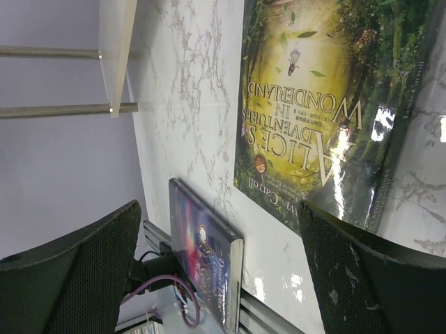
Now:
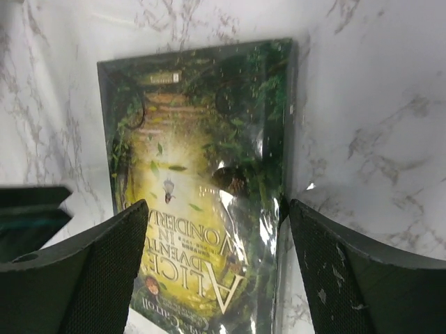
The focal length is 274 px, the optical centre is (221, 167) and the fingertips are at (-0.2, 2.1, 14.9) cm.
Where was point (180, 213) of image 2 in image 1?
[301, 83]
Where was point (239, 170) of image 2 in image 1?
[374, 17]
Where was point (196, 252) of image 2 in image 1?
[309, 123]
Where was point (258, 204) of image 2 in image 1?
[389, 54]
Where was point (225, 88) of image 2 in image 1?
out of view
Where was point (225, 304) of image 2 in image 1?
[327, 175]
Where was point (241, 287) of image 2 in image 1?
[348, 154]
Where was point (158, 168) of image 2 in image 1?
[287, 39]
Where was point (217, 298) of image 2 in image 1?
[320, 169]
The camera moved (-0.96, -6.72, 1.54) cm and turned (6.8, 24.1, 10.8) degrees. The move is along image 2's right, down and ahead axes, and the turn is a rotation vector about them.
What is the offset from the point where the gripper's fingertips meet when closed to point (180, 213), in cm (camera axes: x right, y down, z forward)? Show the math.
Match in image 1: (301, 83)
Lens distortion: small
With the camera's turn undone = (301, 83) rotated by (-6.8, -24.1, -10.8) degrees = (170, 117)
Shift in y = 117 - 213 = -96 px
Pixels from centre = 117 - 167 = -50 px
Depth = (focal length · move down - pixels from centre · move ahead) / shift = (274 · (-6.72) - (-50) · 1.54) / (-96) = (-1841.28 - (-77)) / (-96) = -1764.28 / (-96) = 18.4 cm
Right of the camera = (x - centre x) · depth / focal length = (180 - 221) · 18.4 / 274 = -2.8 cm
Down from the camera = (y - centre y) · depth / focal length = (213 - 167) · 18.4 / 274 = 3.1 cm
From the fingertips = (right, down, depth) - fingertips = (-2.8, 3.1, 18.4) - (-0.2, 2.1, 14.9) = (-2.6, 1.0, 3.5) cm
If I closed now, would that point be between the fingertips? no
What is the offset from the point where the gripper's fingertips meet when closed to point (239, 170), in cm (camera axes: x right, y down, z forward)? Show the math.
Match in image 1: (374, 17)
Lens distortion: small
With the camera's turn undone = (374, 17) rotated by (-6.8, -24.1, -10.8) degrees = (219, 58)
Shift in y = 58 - 170 = -112 px
Pixels from centre = 58 - 167 = -109 px
Depth = (focal length · move down - pixels from centre · move ahead) / shift = (274 · (-6.72) - (-109) · 1.54) / (-112) = (-1841.28 - (-167.86)) / (-112) = -1673.42 / (-112) = 14.9 cm
Right of the camera = (x - centre x) · depth / focal length = (239 - 221) · 14.9 / 274 = 1.0 cm
Down from the camera = (y - centre y) · depth / focal length = (170 - 167) · 14.9 / 274 = 0.2 cm
From the fingertips = (right, down, depth) - fingertips = (1.0, 0.2, 14.9) - (-0.2, 2.1, 14.9) = (1.2, -1.9, 0.0) cm
If I closed now, would that point be between the fingertips? maybe
